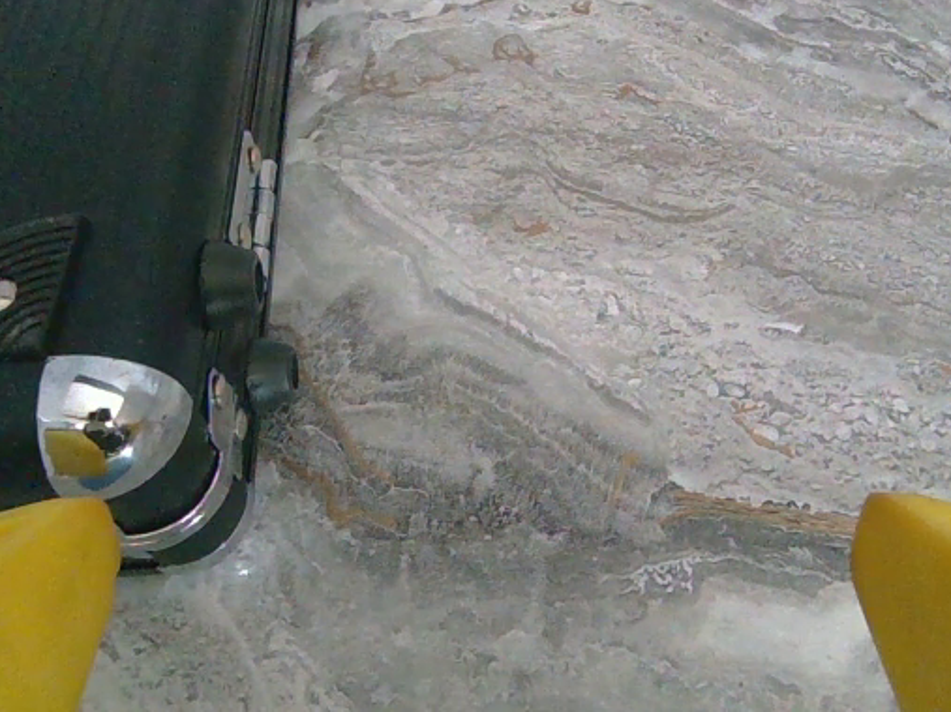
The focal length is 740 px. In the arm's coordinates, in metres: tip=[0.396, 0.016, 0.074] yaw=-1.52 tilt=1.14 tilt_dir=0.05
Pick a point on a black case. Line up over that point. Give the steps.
Black case: pixel (49, 38)
Going straight down, the gripper lands at: (478, 643)
Gap right in the image ≈ -0.083 m
Gap up in the image ≈ 0.089 m
Image right, in the arm's axes = (cos(yaw), sin(yaw)) = (cos(-1.52), sin(-1.52)) = (0.051, -0.999)
Image up, in the arm's axes = (-sin(yaw), cos(yaw)) = (0.999, 0.051)
Move = gap right · image right + gap up · image up = -0.083 · (0.051, -0.999) + 0.089 · (0.999, 0.051) = (0.085, 0.087) m
Goal = tip + move = (0.396, 0.016) + (0.085, 0.087) = (0.481, 0.103) m
Length of the move = √(0.085² + 0.087²) = 0.122 m
Lined up before moving (within 0.02 m)? 0.122 ≥ 0.02, so no
